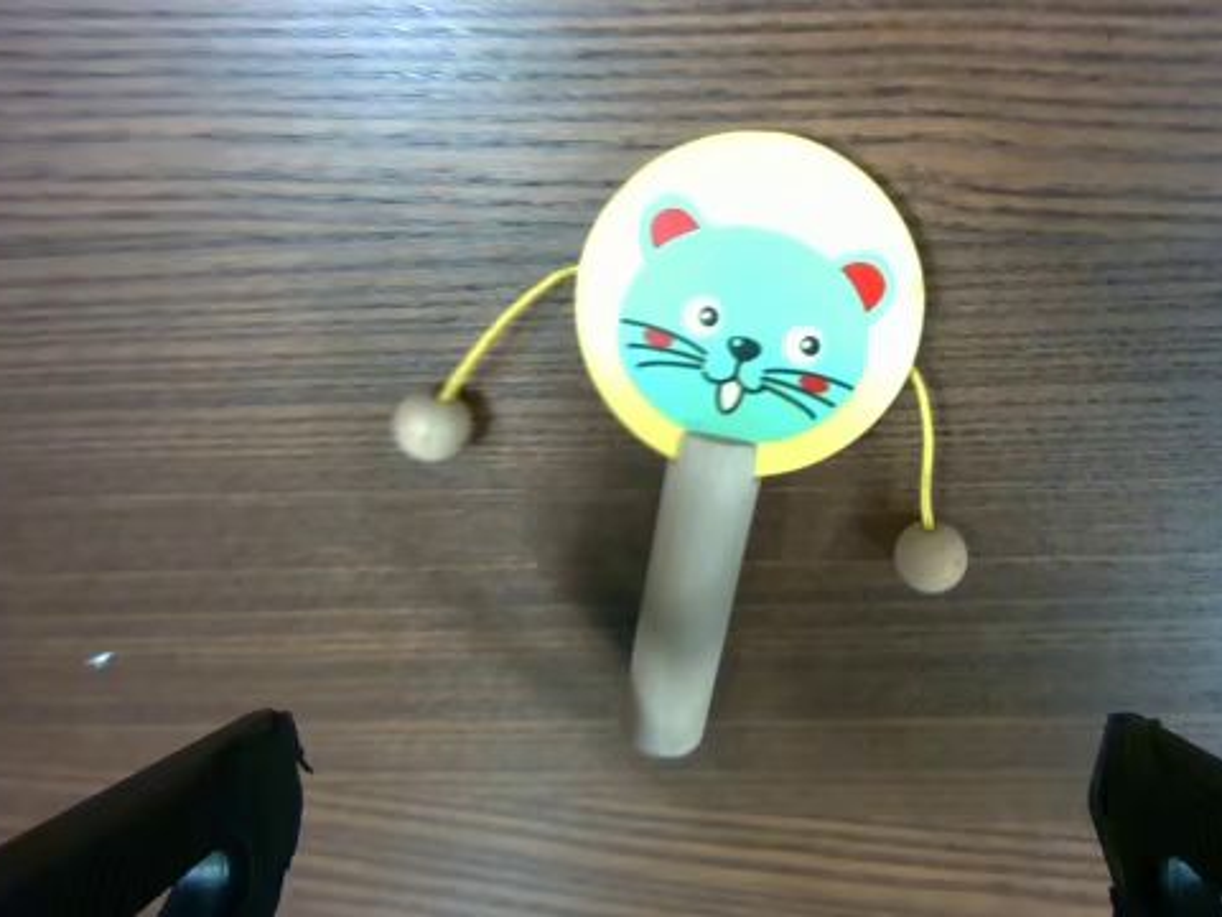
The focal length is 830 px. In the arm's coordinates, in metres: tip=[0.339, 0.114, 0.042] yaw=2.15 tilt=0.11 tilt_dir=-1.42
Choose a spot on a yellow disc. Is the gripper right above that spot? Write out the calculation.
Yellow disc: at (747, 284)
Going straight down, the gripper lands at: (722, 571)
Error right in the image ≈ 0.002 m
Error up in the image ≈ 0.045 m
Image right, in the arm's axes = (cos(yaw), sin(yaw)) = (cos(2.15), sin(2.15)) = (-0.547, 0.837)
Image up, in the arm's axes = (-sin(yaw), cos(yaw)) = (-0.837, -0.547)
Move = error right × image right + error up × image up = 0.002 × (-0.547, 0.837) + 0.045 × (-0.837, -0.547) = (-0.039, -0.023) m
New position = tip + move = (0.339, 0.114) + (-0.039, -0.023) = (0.300, 0.091) m
Length of the move = √((-0.039)² + (-0.023)²) = 0.045 m
Lined up (within 0.02 m)? 0.045 ≥ 0.02, so no
